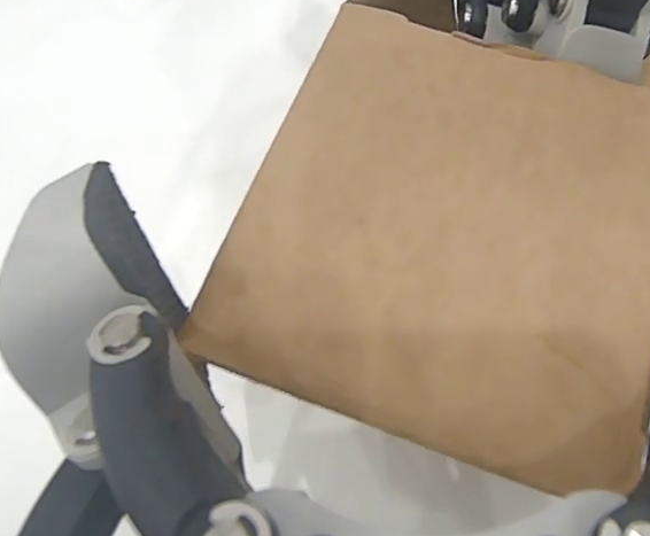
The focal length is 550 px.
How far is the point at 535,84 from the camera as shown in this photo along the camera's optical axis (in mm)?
104

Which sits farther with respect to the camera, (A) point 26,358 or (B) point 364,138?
(B) point 364,138

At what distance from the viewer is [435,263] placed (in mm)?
98

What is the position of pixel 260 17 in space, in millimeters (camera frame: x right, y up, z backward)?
(-30, 110, -239)

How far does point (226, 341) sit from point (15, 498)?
122mm

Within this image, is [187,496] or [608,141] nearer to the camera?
[187,496]

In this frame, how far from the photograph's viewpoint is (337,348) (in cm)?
9.7

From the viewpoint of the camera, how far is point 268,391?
181 mm

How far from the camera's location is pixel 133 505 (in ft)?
0.25

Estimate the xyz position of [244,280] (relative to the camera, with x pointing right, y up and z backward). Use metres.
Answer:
(-0.014, -0.002, -0.105)

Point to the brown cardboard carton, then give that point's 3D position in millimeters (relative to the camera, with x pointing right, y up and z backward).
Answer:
(454, 253), at (23, 2, -98)

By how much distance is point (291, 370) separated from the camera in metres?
0.10

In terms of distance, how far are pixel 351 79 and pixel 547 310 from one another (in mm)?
64

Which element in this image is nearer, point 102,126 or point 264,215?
point 264,215

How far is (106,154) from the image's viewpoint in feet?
0.74

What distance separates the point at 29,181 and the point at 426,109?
7.00 inches

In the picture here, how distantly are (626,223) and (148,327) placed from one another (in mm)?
83

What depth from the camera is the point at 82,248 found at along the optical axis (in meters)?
0.09
